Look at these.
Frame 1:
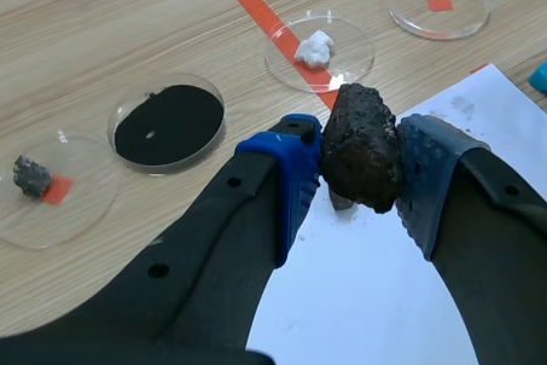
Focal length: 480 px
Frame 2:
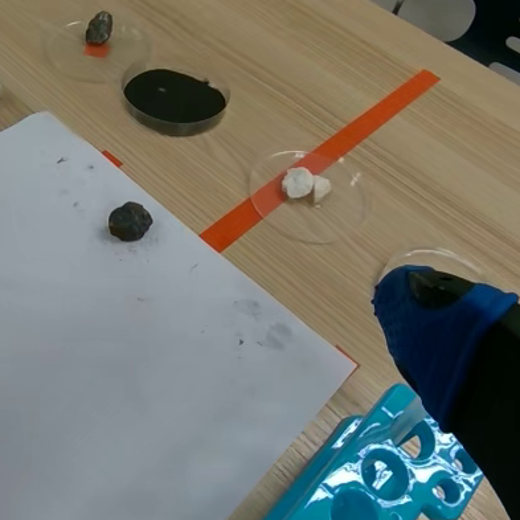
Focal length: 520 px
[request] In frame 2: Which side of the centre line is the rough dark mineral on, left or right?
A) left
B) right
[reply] A
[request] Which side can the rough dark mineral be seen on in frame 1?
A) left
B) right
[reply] B
